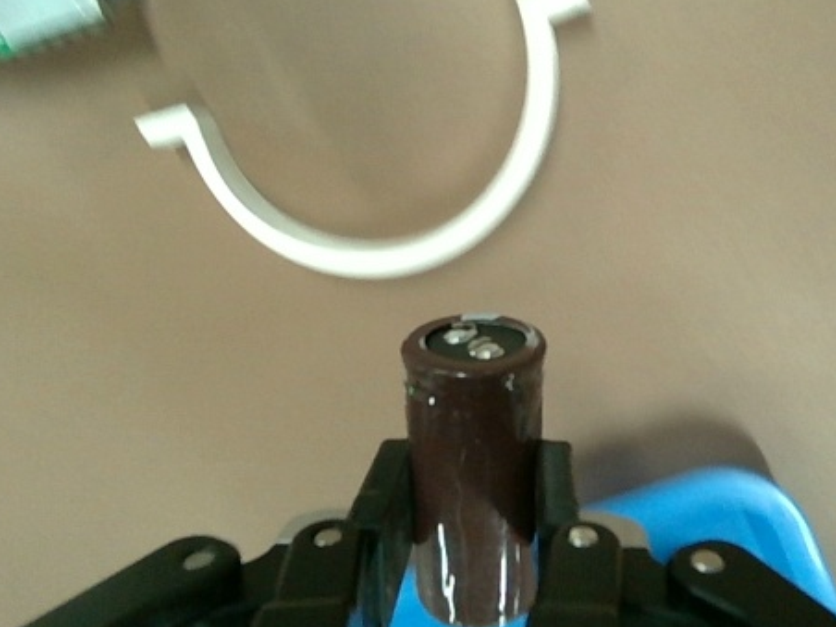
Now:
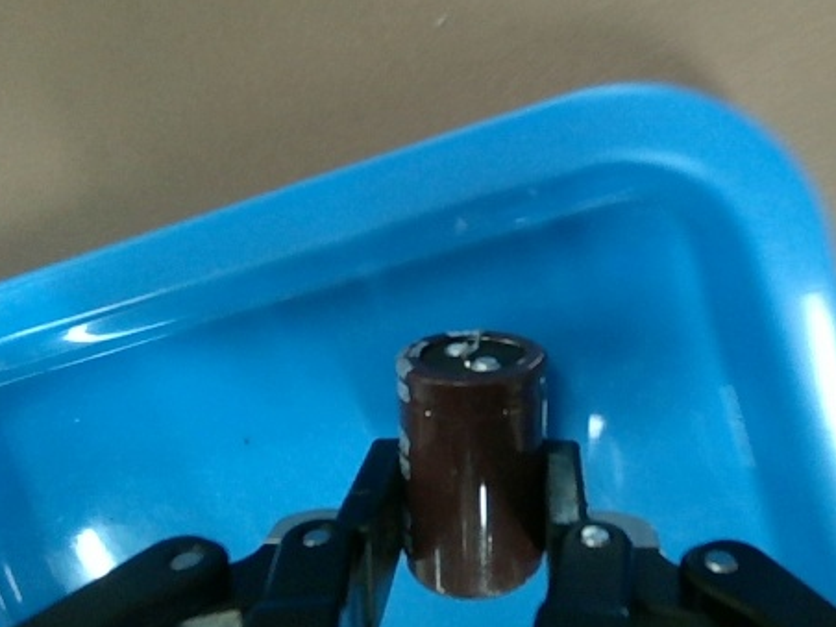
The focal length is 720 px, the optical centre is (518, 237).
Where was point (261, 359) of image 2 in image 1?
hidden
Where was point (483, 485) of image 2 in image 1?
moved
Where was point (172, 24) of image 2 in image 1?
hidden
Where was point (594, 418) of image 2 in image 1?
hidden
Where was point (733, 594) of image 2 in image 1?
on the gripper
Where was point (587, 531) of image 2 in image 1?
on the gripper
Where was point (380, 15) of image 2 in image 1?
[580, 412]
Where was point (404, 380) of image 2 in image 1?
moved
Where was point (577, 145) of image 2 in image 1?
[699, 500]
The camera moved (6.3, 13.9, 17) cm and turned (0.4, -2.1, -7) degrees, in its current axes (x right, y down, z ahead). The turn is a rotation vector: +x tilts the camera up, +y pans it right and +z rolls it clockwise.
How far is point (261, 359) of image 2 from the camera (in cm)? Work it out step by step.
Match in image 1: hidden, so can't triangulate
Depth by eye: about 18.0 cm
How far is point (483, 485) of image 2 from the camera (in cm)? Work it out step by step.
Match in image 1: it moved, so can't triangulate
Depth by eye: about 13.4 cm
